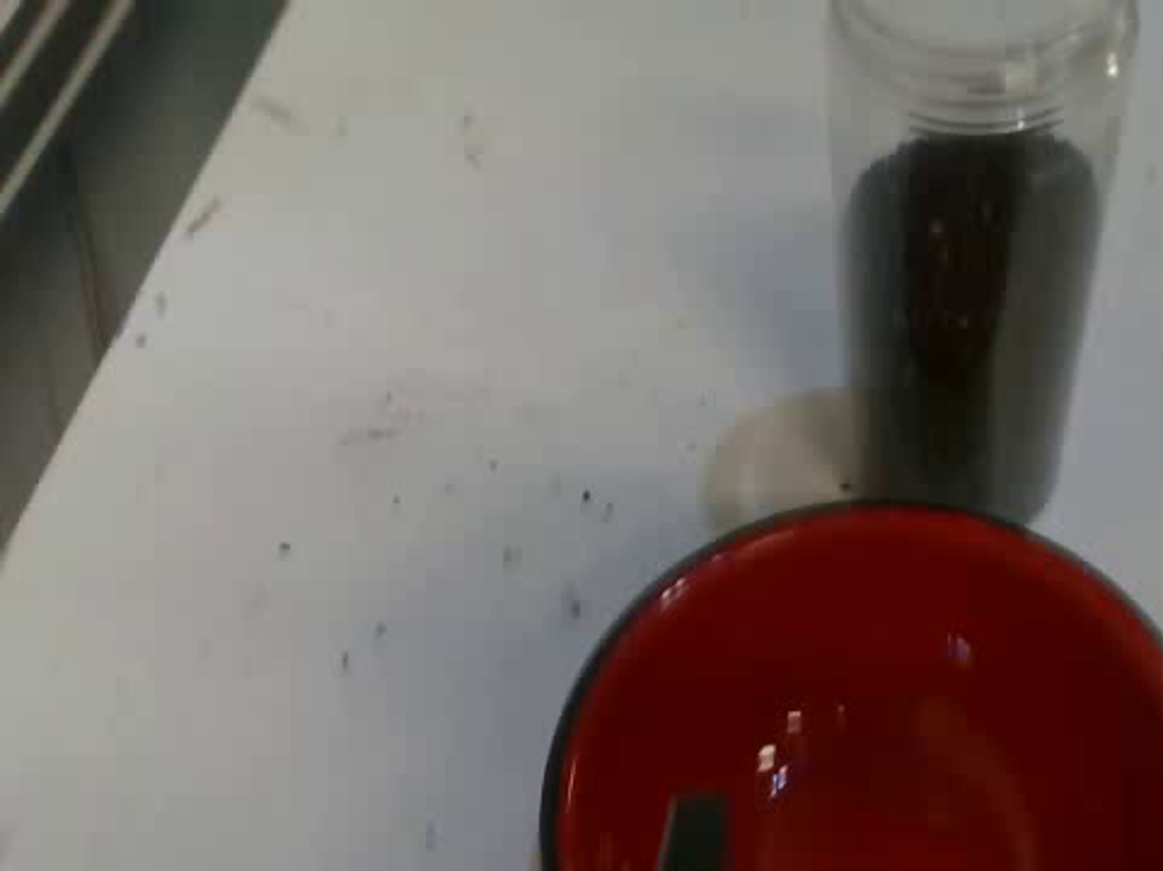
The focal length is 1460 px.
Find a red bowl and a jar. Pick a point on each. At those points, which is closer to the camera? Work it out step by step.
Red bowl: pixel (953, 743), depth ≈ 39.7 cm
Jar: pixel (975, 110), depth ≈ 29.0 cm
Comparison: 29.0 < 39.7
Closer to the camera: jar
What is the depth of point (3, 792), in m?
0.422
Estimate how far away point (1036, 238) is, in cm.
32.1
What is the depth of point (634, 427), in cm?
46.8
